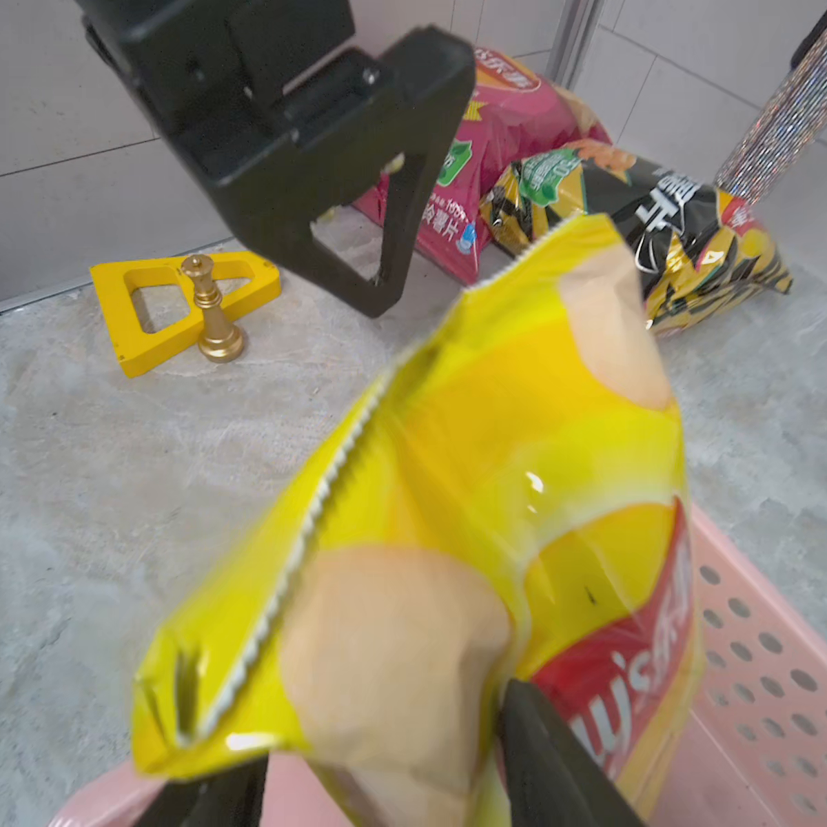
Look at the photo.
Would a 30cm advance of the TCP along its approach vector fall short of the red bag at (523, 116)?
yes

Do I correct left or right to get aligned with the red bag at (523, 116)?
right

Where does the pink basket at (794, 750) sit laterally compared with the fingertips?
16.7cm to the right

